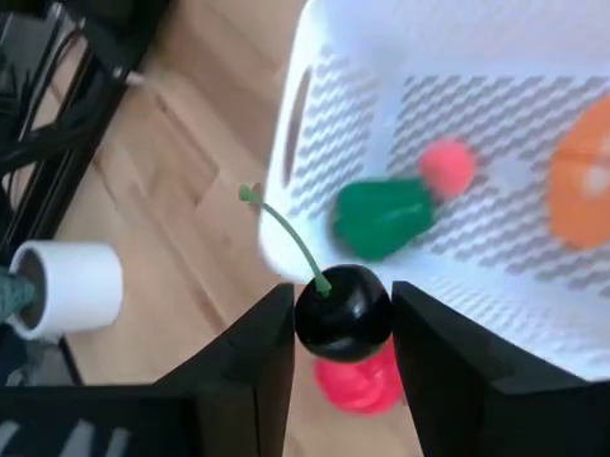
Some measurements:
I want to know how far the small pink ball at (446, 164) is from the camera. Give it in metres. Estimated at 0.224 m.
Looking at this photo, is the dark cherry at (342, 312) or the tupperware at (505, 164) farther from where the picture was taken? The tupperware is farther.
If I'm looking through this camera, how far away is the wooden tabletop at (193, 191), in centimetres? Its depth is about 37.3 cm.
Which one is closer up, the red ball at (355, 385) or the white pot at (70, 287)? Closer: the red ball
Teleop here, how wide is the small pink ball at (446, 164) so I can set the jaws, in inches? It's about 1.2 in across.
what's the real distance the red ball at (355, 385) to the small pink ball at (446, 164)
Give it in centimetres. Looks like 13.3 cm.
